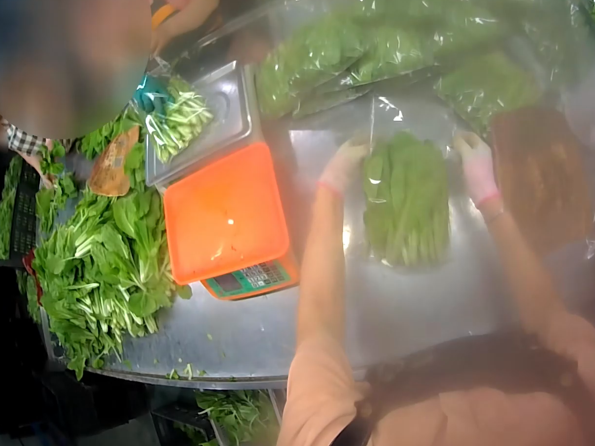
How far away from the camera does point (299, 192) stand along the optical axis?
2.264 feet

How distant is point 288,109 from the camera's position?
25.13 inches

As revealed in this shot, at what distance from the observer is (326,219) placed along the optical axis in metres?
0.49

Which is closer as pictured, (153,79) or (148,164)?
(153,79)

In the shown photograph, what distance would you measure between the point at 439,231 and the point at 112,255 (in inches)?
29.83

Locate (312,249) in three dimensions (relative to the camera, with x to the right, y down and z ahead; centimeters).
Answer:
(2.4, 4.1, 46.8)

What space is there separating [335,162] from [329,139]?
0.708 ft

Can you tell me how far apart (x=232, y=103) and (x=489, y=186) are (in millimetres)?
562

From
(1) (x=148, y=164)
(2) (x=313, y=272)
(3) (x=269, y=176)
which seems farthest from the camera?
(1) (x=148, y=164)

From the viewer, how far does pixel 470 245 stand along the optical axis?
551 millimetres

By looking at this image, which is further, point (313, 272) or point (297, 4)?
point (297, 4)

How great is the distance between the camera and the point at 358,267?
0.63 metres

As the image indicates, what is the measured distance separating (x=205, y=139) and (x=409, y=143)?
462 millimetres

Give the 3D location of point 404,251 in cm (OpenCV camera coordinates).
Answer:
(19.1, 5.2, 51.4)

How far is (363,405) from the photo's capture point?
25.5 cm

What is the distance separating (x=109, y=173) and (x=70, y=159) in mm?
564

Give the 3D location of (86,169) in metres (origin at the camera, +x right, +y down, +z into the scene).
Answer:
(-0.901, -0.202, 1.030)

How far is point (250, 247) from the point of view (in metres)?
0.56

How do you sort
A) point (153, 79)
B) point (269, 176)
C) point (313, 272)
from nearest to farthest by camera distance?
point (313, 272) → point (269, 176) → point (153, 79)

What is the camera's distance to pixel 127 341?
79.1 centimetres

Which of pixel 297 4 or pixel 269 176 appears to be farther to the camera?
pixel 297 4

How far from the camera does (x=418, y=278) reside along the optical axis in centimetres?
55.4

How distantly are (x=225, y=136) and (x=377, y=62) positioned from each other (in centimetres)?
36.5
